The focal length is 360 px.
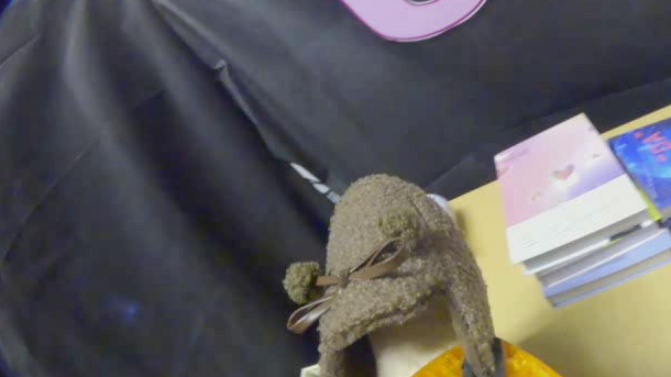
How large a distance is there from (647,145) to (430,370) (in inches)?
17.19

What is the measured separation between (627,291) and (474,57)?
0.538m

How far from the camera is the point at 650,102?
501 mm

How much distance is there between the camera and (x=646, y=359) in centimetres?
20.8

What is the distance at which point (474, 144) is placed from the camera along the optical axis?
719mm

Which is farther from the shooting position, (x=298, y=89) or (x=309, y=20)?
(x=298, y=89)

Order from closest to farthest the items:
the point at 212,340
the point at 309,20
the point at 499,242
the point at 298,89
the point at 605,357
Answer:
the point at 605,357 < the point at 499,242 < the point at 212,340 < the point at 309,20 < the point at 298,89

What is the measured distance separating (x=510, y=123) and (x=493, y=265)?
0.369 metres

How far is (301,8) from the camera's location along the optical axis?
65.5 centimetres

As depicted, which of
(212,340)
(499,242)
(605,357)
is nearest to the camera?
(605,357)

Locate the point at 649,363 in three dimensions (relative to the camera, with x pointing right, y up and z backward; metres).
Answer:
(0.274, -0.197, -0.203)

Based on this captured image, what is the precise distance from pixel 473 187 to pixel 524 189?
359 mm

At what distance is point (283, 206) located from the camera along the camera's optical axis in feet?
2.636

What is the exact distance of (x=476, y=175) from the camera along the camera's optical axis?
0.741m

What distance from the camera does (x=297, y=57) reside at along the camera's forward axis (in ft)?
2.379

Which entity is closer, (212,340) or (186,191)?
(212,340)

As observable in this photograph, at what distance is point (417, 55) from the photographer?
0.644 meters

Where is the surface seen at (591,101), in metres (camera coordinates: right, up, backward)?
(0.485, 0.215, -0.565)

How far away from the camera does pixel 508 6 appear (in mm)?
515

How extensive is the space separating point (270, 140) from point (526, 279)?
63.8 centimetres

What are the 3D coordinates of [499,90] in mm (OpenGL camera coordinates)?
(305, 227, -629)

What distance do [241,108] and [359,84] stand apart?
11.26 inches

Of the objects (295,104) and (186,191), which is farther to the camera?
(295,104)
